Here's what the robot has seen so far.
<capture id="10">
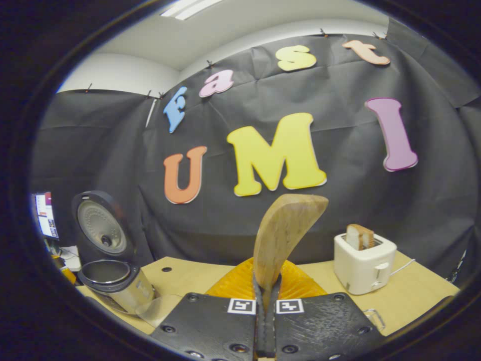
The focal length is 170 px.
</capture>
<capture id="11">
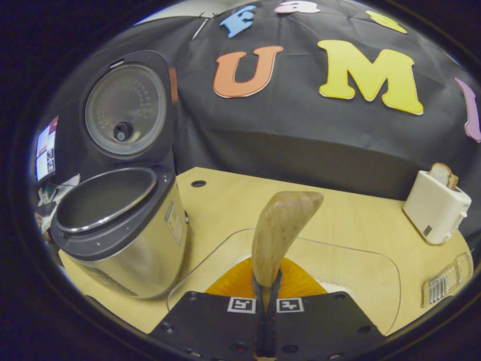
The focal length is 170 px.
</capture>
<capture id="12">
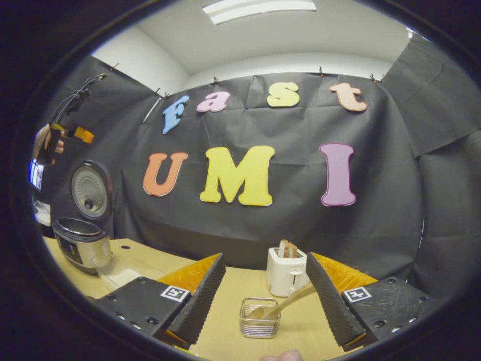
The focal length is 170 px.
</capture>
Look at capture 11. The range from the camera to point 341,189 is 52.2 centimeters.
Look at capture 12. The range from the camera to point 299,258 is 43.7 centimeters.
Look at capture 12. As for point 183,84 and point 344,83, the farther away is point 183,84.
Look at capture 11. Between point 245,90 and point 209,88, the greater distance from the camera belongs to point 209,88.
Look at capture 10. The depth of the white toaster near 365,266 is 24.3 centimeters.
